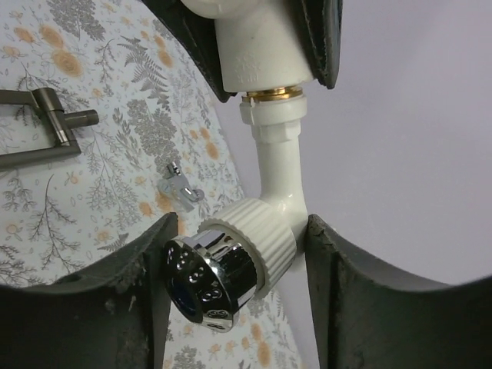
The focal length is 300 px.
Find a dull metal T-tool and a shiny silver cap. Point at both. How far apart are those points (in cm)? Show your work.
Dull metal T-tool: at (43, 100), depth ≈ 34.7 cm
Shiny silver cap: at (211, 270), depth ≈ 9.9 cm
Difference across the image ≈ 25.7 cm
Depth difference = 34.7 − 9.9 = 24.8 cm
Total distance = √(difference across the image² + depth difference²) = √(25.7² + 24.8²) = 35.7 cm
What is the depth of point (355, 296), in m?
0.078
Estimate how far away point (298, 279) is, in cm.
64.1
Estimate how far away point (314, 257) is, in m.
0.123
